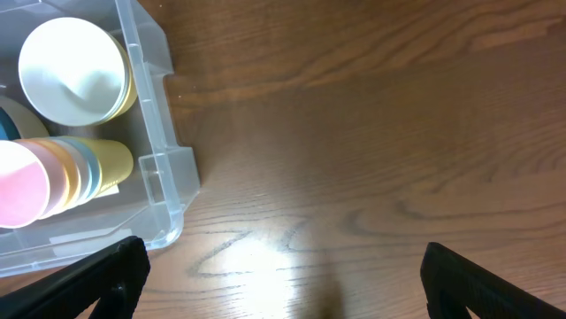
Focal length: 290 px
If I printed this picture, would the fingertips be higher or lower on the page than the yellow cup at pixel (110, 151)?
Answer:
Lower.
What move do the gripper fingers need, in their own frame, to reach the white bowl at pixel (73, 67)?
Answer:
Left: 0.252 m, then up: 0.028 m, then forward: 0.285 m.
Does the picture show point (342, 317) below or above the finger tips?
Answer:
Below.
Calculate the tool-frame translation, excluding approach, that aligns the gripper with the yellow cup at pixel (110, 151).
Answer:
Left: 0.207 m, then down: 0.064 m.
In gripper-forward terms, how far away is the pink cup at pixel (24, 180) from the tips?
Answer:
Approx. 0.139 m.
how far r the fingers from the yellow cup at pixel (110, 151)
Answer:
Approx. 0.327 m.
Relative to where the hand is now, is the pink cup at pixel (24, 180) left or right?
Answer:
Left.
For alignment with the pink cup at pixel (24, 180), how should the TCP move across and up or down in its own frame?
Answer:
Left: 0.219 m, then down: 0.046 m.
